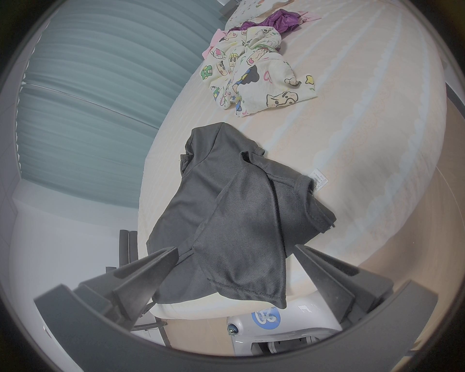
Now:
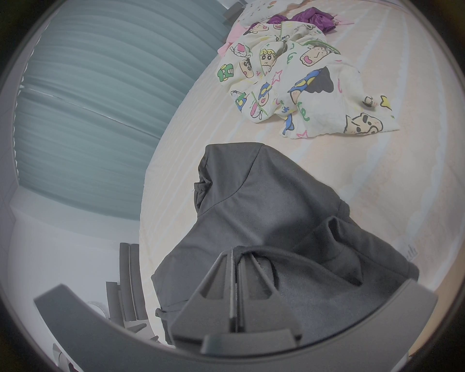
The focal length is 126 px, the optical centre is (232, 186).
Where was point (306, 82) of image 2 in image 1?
[241, 78]
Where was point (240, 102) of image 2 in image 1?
[215, 95]
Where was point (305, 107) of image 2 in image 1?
[241, 94]
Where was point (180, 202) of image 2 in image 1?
[172, 175]
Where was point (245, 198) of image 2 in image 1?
[211, 159]
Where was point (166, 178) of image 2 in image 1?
[162, 160]
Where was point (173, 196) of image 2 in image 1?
[167, 172]
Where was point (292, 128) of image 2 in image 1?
[240, 110]
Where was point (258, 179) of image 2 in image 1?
[219, 145]
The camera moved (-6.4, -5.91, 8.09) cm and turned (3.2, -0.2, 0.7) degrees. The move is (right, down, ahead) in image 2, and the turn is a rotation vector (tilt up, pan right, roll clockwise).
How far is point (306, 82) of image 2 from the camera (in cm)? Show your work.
Same point in image 1: (241, 78)
Lens distortion: too large to triangulate
Depth: about 9.8 cm
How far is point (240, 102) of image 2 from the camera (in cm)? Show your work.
Same point in image 1: (215, 95)
Lens distortion: too large to triangulate
Depth: about 22.9 cm
